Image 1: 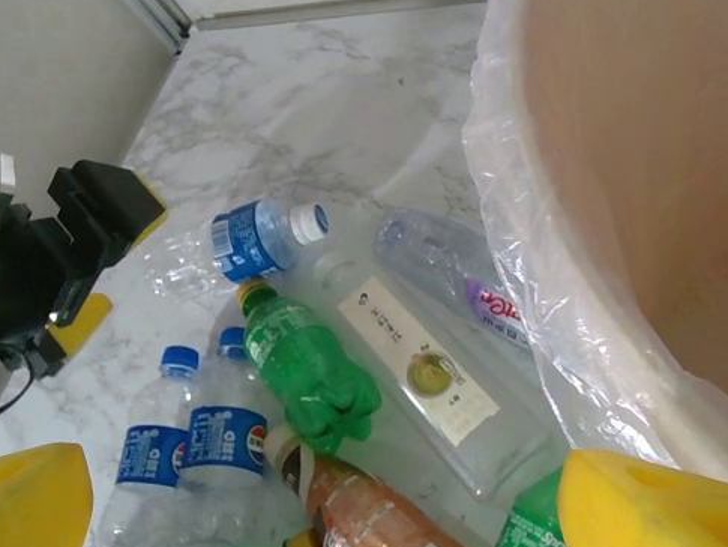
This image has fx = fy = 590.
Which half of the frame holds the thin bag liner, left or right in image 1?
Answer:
Right
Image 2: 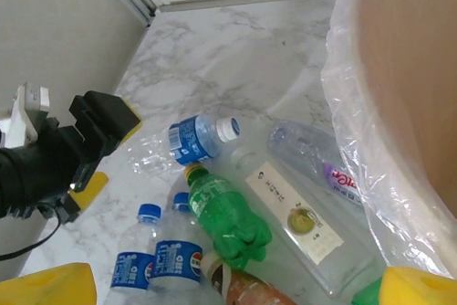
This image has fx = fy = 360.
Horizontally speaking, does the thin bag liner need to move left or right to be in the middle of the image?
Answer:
Left
